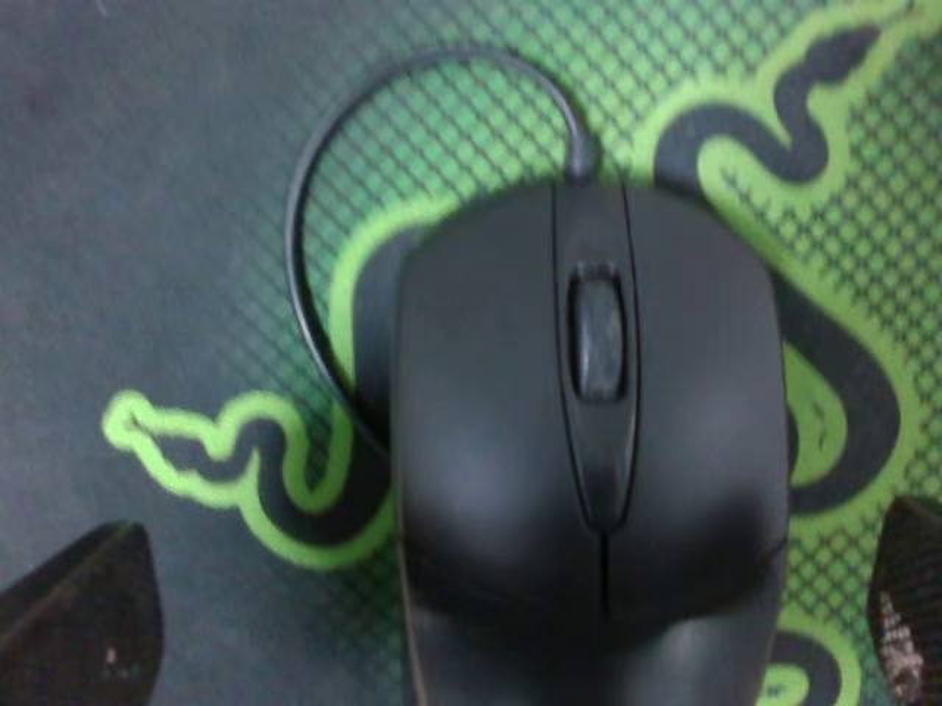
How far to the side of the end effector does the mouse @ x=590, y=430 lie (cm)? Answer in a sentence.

In the left-right direction, the mouse @ x=590, y=430 is displaced from the claw by 1.2 centimetres to the right.

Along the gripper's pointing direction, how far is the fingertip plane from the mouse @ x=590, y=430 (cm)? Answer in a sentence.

The forward distance from the fingertips along the gripper's pointing direction to the mouse @ x=590, y=430 is 0.7 centimetres.

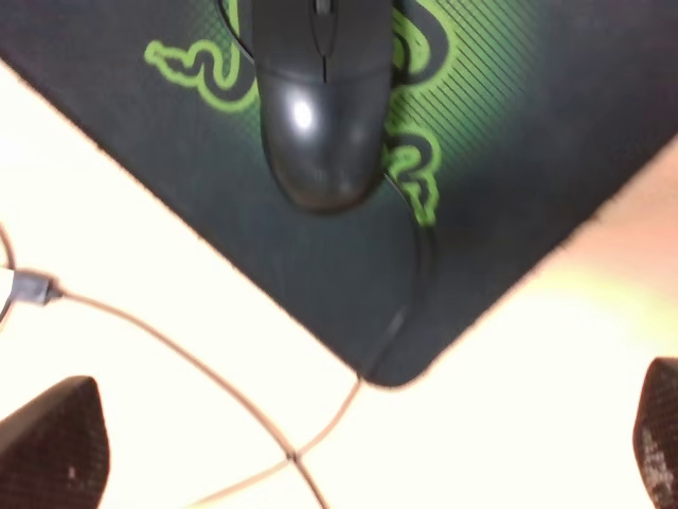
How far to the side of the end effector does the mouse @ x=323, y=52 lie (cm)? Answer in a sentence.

In the left-right direction, the mouse is displaced from the claw by 1.1 centimetres to the left.

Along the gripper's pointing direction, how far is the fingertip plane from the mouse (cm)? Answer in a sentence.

The forward distance from the fingertips along the gripper's pointing direction to the mouse is 16.7 centimetres.

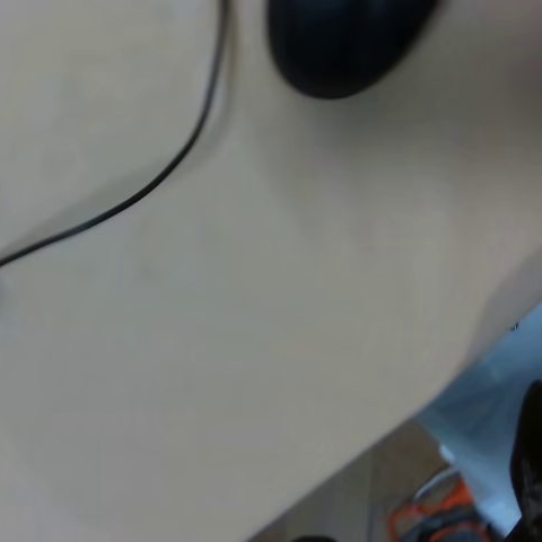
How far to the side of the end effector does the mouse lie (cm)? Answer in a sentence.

In the left-right direction, the mouse is displaced from the claw by 4.4 centimetres to the right.

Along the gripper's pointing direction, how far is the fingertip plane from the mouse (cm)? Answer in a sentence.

The forward distance from the fingertips along the gripper's pointing direction to the mouse is 15.5 centimetres.

